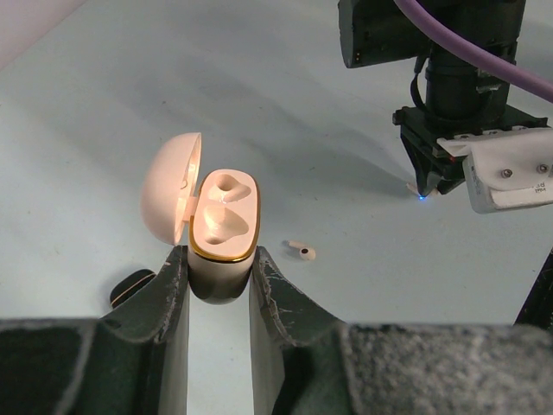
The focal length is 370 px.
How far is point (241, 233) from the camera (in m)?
0.12
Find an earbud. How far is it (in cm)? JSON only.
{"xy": [306, 251], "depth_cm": 38.7}
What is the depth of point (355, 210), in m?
0.41
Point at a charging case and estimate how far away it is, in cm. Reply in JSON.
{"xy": [219, 212], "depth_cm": 12.4}
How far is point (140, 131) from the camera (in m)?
0.47
